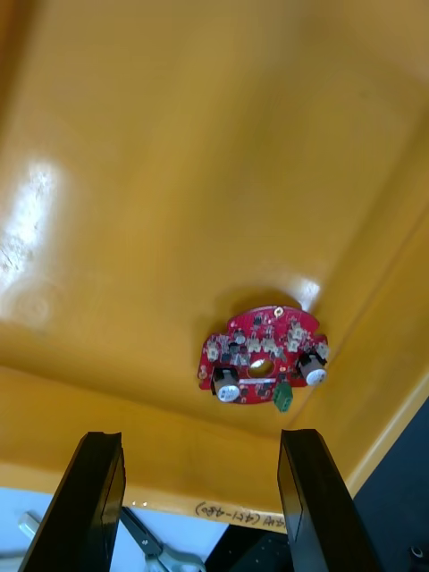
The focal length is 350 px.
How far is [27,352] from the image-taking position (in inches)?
8.84

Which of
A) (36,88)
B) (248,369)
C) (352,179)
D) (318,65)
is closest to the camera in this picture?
(36,88)

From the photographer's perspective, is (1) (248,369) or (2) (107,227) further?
(1) (248,369)

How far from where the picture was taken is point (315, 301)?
25.1 cm

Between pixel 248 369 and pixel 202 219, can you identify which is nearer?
pixel 202 219

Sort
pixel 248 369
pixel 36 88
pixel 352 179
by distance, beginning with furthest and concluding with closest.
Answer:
pixel 248 369 > pixel 352 179 > pixel 36 88

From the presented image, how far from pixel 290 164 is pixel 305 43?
6.4 cm

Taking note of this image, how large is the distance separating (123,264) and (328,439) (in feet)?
0.628

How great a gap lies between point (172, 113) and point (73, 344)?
0.506 feet

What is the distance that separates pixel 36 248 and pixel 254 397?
0.184 meters

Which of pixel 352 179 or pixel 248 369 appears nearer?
pixel 352 179

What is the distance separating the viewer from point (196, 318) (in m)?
0.238

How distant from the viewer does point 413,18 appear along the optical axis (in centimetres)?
19.5

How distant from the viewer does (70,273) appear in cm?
21.1

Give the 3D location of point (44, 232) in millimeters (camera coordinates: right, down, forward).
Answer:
(-92, -25, 200)

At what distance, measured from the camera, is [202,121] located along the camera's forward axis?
0.195m

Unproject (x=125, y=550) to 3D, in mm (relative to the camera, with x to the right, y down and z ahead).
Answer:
(-70, 240, 304)

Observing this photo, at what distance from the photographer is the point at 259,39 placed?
0.185m

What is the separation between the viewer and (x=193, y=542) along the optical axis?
12.55 inches

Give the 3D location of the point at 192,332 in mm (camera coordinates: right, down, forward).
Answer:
(-9, 38, 241)

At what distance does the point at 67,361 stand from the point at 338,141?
0.222m

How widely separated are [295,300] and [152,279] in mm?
101

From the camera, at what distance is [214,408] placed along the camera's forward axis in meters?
0.269
